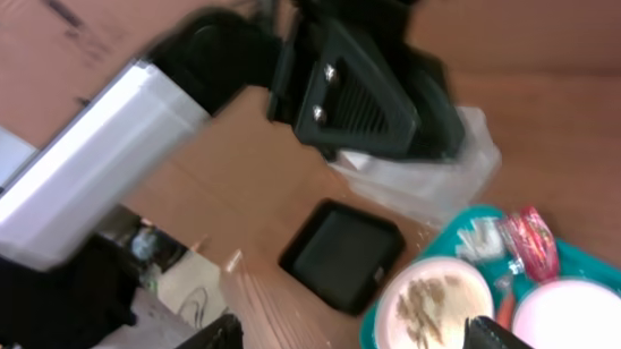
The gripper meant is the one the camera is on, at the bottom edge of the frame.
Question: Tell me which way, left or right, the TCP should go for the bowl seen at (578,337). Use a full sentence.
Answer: To bring the tool in line with the bowl seen at (578,337), nudge it right.

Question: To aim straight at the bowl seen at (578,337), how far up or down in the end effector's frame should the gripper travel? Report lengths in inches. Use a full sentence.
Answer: The up/down offset of the bowl seen at (578,337) from the tool axis, in the gripper frame, is 9.1 inches down.

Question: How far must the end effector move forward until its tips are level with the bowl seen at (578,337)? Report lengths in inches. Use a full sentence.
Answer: The fingertips would come level with the bowl seen at (578,337) after a forward move of 9.1 inches.

